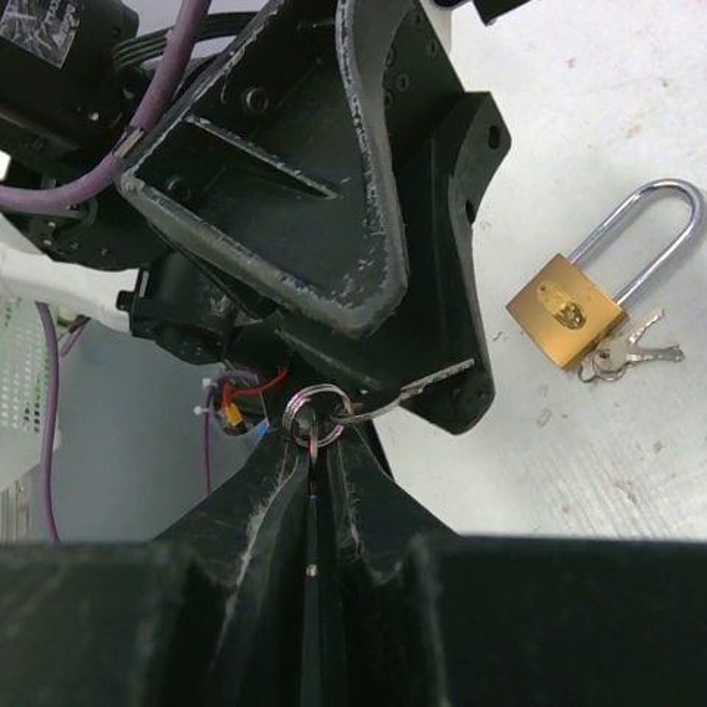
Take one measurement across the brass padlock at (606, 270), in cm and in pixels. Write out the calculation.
Actual size ≈ 11.7 cm
Opposite edges: (535, 342), (691, 186)
Size in pixels = √((691 - 535)² + (342 - 186)²) = 221 px
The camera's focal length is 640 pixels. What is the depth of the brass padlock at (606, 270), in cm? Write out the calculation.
Depth = focal length × actual size / size in pixels = 640 × 11.7 / 221 = 33.9 cm
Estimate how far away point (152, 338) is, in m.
0.45
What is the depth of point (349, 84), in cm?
13.9
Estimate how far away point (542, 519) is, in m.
0.35
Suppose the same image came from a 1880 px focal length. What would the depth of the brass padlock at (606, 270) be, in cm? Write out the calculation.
Depth = focal length × actual size / size in pixels = 1880 × 11.7 / 221 = 99.5 cm
